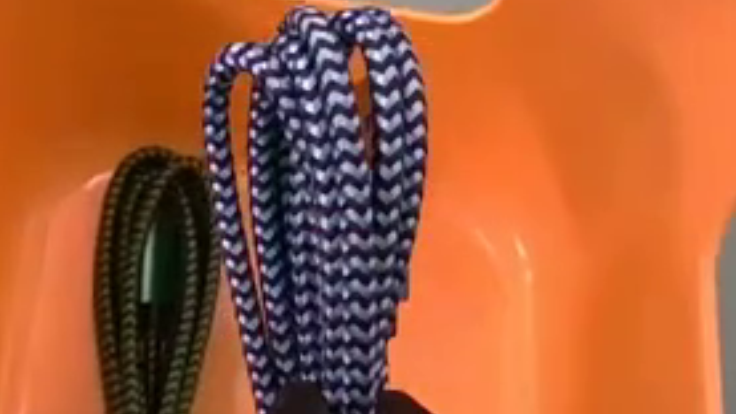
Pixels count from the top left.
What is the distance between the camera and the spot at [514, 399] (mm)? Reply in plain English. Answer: The camera is separated from the spot at [514, 399] by 201 millimetres.
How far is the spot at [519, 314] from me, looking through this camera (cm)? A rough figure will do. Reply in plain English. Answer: The spot at [519, 314] is at a depth of 21 centimetres.
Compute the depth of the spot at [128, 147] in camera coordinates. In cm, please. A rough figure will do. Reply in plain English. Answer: The camera is separated from the spot at [128, 147] by 19 centimetres.
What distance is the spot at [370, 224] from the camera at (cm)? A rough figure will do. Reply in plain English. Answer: The camera is separated from the spot at [370, 224] by 10 centimetres.
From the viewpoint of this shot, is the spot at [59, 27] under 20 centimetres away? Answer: yes
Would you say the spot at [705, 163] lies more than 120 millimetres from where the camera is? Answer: yes
